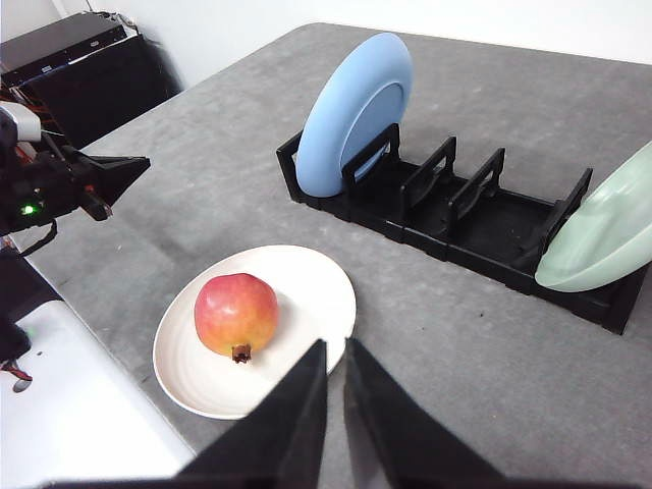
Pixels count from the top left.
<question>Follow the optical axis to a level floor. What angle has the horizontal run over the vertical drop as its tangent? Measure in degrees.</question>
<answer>About 47°.</answer>
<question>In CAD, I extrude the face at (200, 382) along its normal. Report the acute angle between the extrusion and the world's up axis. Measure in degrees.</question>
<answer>About 20°.</answer>
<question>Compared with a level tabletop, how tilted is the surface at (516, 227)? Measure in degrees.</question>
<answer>About 1°.</answer>
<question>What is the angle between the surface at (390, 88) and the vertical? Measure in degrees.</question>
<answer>About 20°.</answer>
